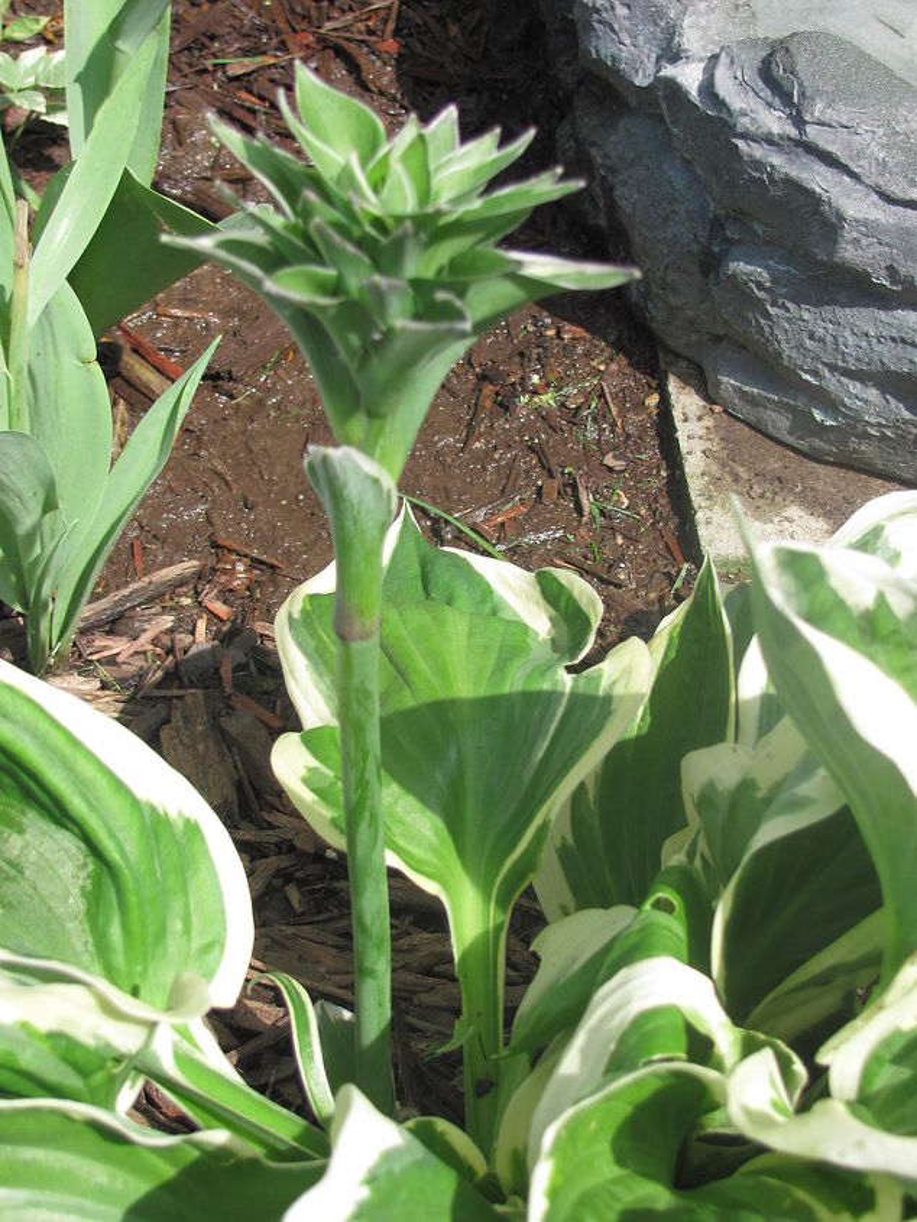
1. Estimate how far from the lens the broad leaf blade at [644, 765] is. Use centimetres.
60.5 centimeters
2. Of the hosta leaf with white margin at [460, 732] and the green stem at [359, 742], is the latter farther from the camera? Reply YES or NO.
NO
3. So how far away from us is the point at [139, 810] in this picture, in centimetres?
56.0 centimeters
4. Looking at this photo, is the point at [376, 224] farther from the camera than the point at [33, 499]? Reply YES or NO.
NO
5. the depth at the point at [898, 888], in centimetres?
48.9 centimeters
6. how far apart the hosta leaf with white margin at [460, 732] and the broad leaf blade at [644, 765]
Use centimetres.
6.0 centimeters
